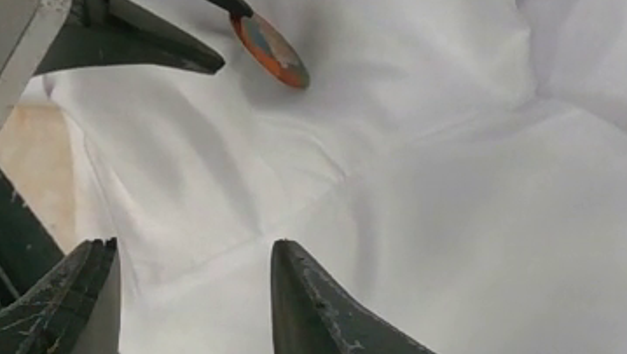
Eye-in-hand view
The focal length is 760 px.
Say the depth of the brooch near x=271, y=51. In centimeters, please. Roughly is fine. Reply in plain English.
In camera coordinates, the brooch near x=271, y=51 has a depth of 29 cm.
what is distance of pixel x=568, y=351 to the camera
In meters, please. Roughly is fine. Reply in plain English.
Pixel x=568, y=351 is at a depth of 0.25 m.
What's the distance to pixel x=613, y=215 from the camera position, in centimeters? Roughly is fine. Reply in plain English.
The estimated depth of pixel x=613, y=215 from the camera is 26 cm.
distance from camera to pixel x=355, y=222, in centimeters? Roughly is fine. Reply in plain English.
The range from the camera to pixel x=355, y=222 is 29 cm.
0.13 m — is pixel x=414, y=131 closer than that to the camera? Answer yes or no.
no
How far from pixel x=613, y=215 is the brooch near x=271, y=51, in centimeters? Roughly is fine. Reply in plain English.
The segment joining the brooch near x=271, y=51 and pixel x=613, y=215 has a length of 13 cm.
